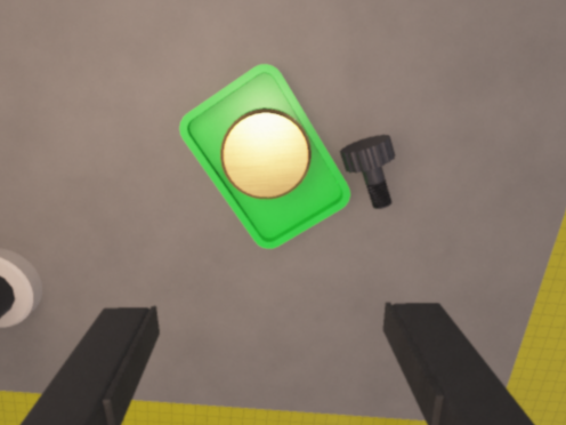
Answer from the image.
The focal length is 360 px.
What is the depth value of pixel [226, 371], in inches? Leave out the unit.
17.8
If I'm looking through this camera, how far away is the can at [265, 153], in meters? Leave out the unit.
0.329
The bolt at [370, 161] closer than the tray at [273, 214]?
Yep
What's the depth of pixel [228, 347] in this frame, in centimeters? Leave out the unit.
44.0
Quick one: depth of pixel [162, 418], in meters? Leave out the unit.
1.459
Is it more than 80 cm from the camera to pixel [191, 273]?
Nope
